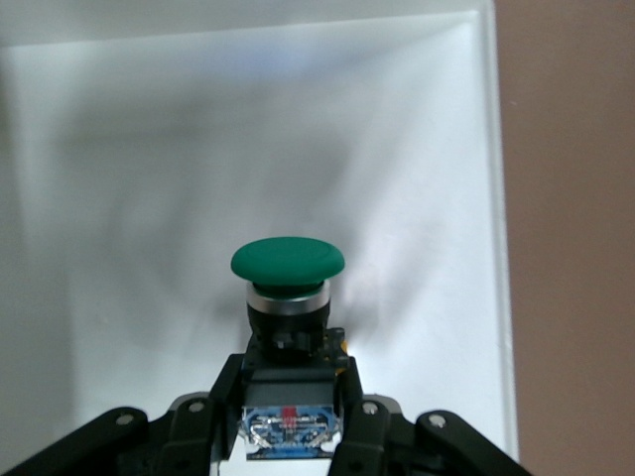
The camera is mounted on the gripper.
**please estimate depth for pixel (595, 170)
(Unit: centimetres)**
24.9

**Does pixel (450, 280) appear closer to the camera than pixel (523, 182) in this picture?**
Yep

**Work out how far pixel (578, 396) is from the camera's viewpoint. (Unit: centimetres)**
25.9

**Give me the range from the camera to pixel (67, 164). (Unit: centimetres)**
18.2

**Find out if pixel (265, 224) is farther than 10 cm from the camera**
Yep

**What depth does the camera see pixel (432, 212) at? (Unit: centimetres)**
18.6

